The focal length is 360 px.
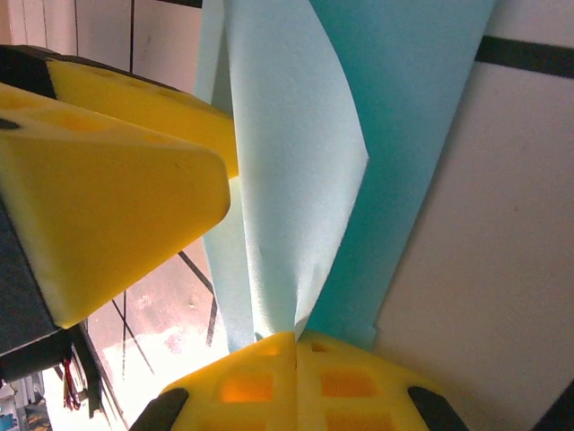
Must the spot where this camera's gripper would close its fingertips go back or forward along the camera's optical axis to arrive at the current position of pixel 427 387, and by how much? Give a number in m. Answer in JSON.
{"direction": "back", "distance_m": 0.025}

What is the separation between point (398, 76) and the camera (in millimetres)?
72

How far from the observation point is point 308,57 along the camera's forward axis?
0.271 feet

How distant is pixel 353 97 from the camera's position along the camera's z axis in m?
0.08

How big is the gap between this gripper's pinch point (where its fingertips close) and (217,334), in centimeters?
6.3

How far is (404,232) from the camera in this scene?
0.248 feet

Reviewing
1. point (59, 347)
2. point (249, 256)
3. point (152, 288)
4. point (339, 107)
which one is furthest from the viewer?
point (59, 347)

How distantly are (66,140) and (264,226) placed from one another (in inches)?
2.20

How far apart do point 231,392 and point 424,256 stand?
0.159 feet

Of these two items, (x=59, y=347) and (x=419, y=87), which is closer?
(x=419, y=87)

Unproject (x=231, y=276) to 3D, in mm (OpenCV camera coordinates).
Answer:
(-20, 20, 127)

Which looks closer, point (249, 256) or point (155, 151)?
point (155, 151)

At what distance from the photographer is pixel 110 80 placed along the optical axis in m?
0.10

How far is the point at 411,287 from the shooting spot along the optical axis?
76 mm

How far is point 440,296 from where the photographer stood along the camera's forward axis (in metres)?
0.07

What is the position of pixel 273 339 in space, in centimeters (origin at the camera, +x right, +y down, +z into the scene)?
(-0.3, 2.8, 8.4)

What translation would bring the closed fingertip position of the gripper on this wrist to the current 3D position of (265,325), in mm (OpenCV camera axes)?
(-9, -3, 13)

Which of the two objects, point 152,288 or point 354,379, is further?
point 152,288

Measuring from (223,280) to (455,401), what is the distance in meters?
0.08

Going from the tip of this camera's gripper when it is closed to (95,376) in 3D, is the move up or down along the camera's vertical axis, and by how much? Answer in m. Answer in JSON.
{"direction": "down", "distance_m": 0.119}

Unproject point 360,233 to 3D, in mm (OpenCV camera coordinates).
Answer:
(17, 3, 84)

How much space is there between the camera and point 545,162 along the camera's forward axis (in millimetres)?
55

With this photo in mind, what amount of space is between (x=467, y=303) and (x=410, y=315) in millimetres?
13

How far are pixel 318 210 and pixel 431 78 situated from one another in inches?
1.47

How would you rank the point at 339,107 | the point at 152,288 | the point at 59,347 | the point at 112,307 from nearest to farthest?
the point at 339,107, the point at 152,288, the point at 112,307, the point at 59,347

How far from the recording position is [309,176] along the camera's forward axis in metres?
0.09
